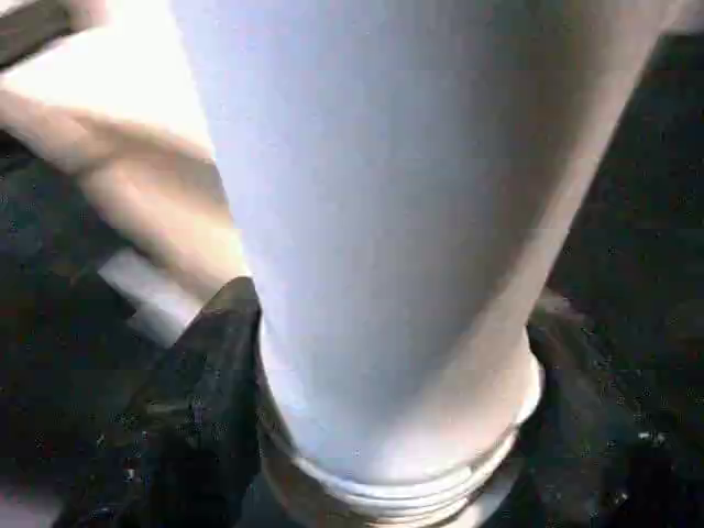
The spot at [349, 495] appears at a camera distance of 8 centimeters.
